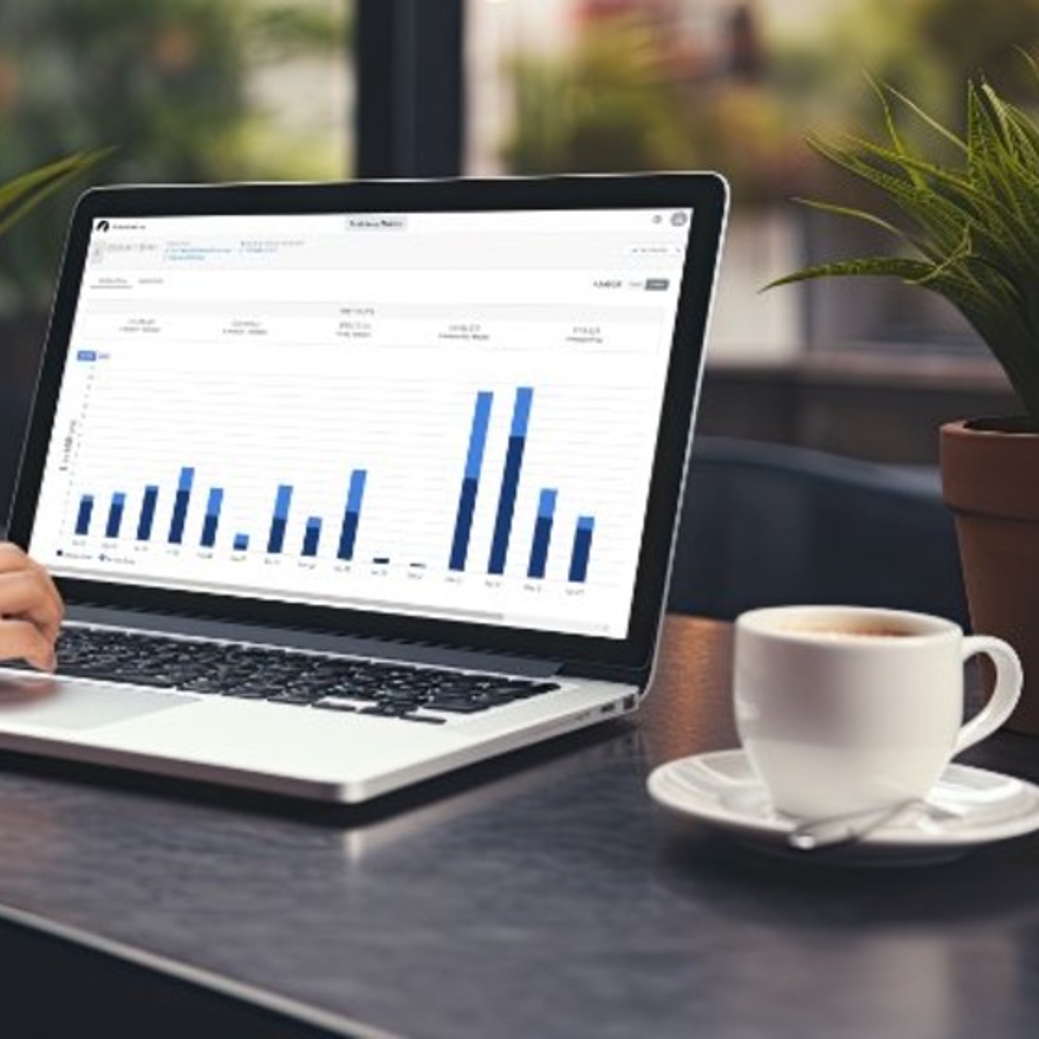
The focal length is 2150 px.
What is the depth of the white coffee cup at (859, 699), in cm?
76.9
